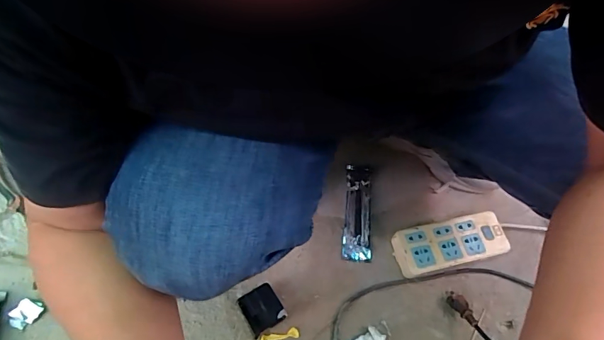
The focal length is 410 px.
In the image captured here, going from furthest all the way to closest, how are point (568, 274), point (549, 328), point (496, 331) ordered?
1. point (496, 331)
2. point (568, 274)
3. point (549, 328)

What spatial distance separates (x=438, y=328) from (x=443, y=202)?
223 millimetres

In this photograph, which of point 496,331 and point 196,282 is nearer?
point 196,282

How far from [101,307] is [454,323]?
535 millimetres

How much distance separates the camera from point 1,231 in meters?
0.638

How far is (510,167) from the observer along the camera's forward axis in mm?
443

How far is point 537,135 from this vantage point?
0.428m

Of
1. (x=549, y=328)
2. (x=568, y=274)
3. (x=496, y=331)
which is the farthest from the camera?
(x=496, y=331)

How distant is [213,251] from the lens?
25.7 centimetres

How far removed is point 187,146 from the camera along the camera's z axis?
272 mm

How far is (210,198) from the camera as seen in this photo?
0.846 feet

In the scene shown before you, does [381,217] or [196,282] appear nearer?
[196,282]

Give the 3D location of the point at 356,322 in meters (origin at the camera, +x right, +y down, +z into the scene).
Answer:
(0.084, 0.237, 0.631)

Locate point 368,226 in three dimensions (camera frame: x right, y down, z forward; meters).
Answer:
(0.116, 0.098, 0.707)

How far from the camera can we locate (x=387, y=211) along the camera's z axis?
2.383ft

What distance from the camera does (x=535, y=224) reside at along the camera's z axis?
28.38 inches

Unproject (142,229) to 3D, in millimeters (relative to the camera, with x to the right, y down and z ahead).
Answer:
(-103, 38, 261)

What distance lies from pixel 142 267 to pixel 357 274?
454mm

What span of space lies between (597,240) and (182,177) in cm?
26.7

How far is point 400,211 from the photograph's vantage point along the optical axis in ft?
2.392

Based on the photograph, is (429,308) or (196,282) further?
(429,308)

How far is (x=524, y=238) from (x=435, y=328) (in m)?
0.235

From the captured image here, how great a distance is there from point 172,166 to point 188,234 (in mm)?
46
